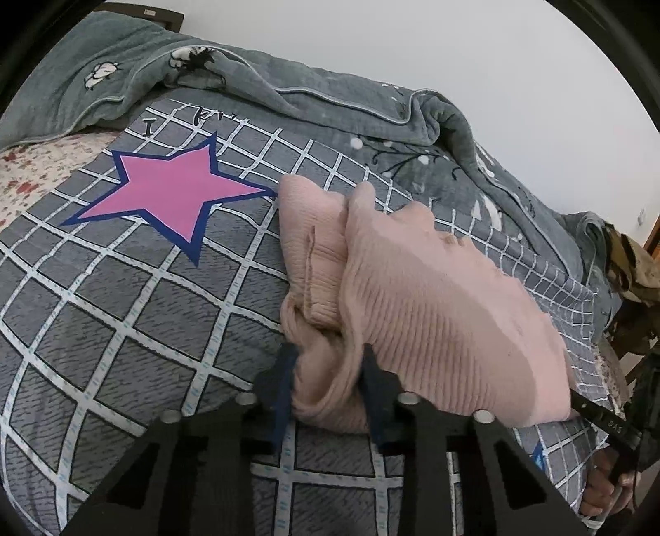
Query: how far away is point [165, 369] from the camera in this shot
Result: 83 millimetres
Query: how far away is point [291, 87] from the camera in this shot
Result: 277 millimetres
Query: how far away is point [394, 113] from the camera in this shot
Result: 332 millimetres
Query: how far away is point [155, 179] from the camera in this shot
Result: 165 millimetres
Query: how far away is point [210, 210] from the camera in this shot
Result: 166 millimetres
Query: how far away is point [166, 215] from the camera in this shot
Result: 144 millimetres
